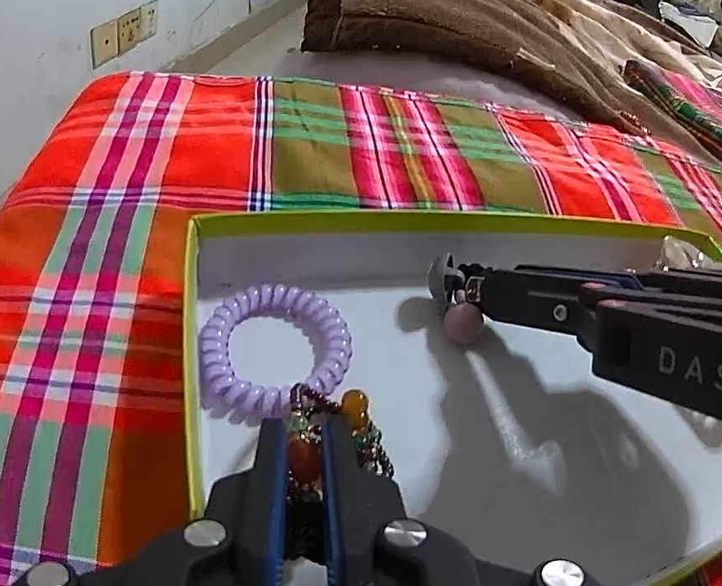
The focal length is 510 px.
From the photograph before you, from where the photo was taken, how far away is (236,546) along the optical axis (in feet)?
0.232

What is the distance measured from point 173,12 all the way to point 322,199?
1.171 m

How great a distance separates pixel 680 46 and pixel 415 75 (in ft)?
5.014

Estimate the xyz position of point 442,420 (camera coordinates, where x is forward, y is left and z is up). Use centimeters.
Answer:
(16.9, -2.8, -4.3)

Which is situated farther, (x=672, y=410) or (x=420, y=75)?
(x=420, y=75)

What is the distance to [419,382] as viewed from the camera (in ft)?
0.584

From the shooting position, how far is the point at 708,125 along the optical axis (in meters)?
0.595

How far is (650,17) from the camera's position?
1.364 metres

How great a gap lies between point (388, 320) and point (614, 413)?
0.331 ft

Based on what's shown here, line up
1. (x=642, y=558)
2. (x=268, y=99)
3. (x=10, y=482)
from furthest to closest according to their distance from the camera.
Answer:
(x=268, y=99) → (x=642, y=558) → (x=10, y=482)

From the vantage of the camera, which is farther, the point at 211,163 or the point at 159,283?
the point at 211,163

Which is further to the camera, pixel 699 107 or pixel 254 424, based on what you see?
pixel 699 107

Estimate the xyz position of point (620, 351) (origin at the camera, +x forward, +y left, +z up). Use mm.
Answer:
(108, -61, -13)

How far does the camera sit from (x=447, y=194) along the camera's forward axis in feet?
0.838

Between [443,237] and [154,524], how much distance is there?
0.148 metres

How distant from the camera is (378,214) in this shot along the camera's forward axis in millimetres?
189

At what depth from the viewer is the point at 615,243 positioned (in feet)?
0.762

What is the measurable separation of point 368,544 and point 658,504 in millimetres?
150

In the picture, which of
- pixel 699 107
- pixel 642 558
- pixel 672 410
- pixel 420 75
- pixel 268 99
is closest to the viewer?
pixel 642 558

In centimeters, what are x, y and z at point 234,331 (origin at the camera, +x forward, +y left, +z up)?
(17.5, 4.4, -1.3)

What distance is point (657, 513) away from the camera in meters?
0.158

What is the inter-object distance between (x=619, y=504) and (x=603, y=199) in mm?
193

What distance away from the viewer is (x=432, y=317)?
0.652 feet
